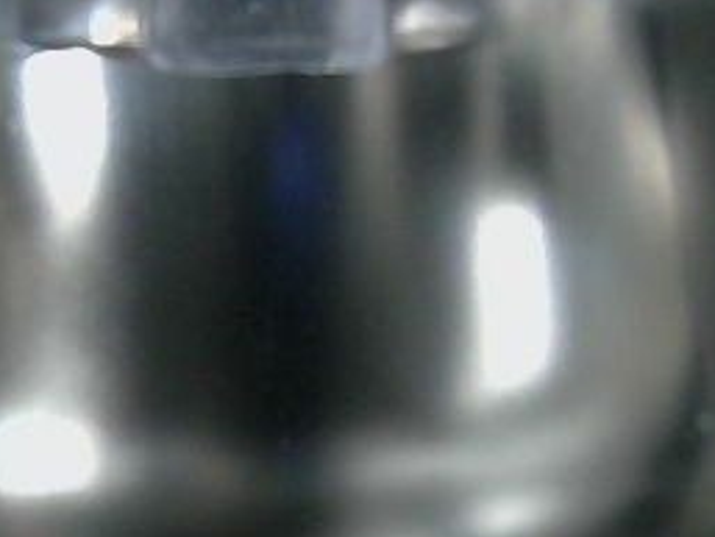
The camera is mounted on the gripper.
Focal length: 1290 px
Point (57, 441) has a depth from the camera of 4.4 in.
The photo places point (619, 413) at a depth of 4.8 in.
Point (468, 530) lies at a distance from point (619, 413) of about 0.7 in.
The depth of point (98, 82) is 4.5 in.
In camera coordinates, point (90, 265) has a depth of 4.5 in.
